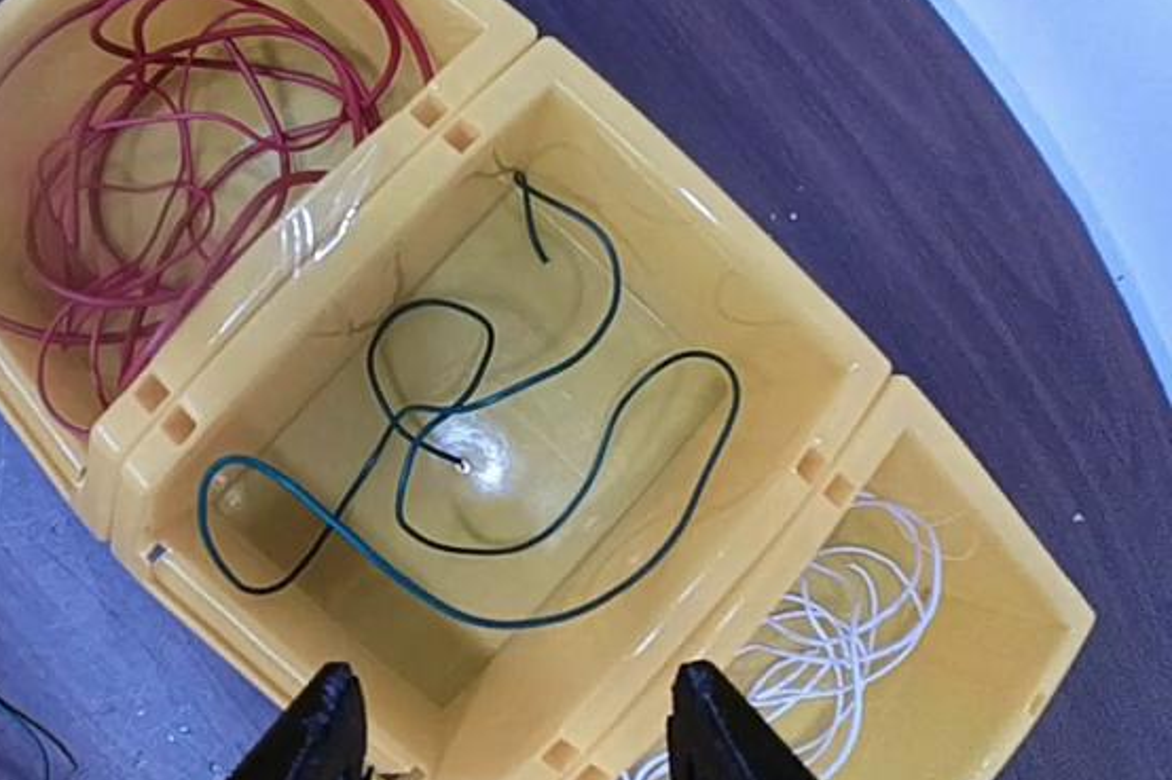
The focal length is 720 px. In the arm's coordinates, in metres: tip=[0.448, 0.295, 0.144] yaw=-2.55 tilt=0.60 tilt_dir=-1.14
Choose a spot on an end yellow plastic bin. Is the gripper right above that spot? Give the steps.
End yellow plastic bin: pixel (483, 719)
Spot straight below the gripper: (472, 564)
Offset right in the image: about 0.001 m
Offset up in the image: about -0.040 m
Image right, in the arm's axes = (cos(yaw), sin(yaw)) = (cos(-2.55), sin(-2.55)) = (-0.830, -0.558)
Image up, in the arm's axes = (-sin(yaw), cos(yaw)) = (0.558, -0.830)
Move = offset right * image right + offset up * image up = 0.001 * (-0.830, -0.558) + (-0.040) * (0.558, -0.830) = (-0.023, 0.033) m
Goal = tip + move = (0.448, 0.295) + (-0.023, 0.033) = (0.425, 0.328) m
Length of the move = sqrt((-0.023)^2 + 0.033^2) = 0.040 m
Lined up (within 0.02 m)? 0.040 >= 0.02, so no
